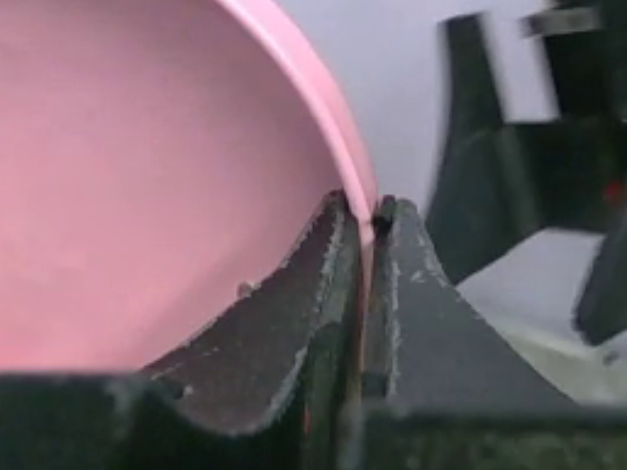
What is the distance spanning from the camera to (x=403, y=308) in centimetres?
9.9

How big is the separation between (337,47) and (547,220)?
0.446m

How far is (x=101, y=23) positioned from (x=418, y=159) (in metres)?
0.709

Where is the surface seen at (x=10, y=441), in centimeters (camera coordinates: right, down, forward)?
(-1.0, 0.7, 3.5)

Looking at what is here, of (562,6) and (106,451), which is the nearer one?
(106,451)

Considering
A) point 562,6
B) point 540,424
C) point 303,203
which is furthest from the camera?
point 562,6

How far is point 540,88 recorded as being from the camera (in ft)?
2.590

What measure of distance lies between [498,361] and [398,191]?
79.9cm

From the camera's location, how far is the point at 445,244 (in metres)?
0.381

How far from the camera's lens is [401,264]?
0.372 feet

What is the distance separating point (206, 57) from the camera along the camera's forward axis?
0.521 ft

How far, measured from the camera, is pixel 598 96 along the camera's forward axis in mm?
370

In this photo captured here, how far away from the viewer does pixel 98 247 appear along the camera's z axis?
0.178 metres

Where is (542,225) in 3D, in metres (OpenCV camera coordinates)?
(0.099, -0.004, 0.409)

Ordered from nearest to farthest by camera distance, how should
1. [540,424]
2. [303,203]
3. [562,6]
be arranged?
1. [540,424]
2. [303,203]
3. [562,6]

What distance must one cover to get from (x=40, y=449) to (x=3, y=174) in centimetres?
14.9

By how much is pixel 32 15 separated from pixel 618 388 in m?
0.784

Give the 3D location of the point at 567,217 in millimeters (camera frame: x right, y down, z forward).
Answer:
(107, -7, 396)

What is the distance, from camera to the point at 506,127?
395 mm

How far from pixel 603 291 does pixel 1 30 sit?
20.0cm

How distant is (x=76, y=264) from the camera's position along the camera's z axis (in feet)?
0.591
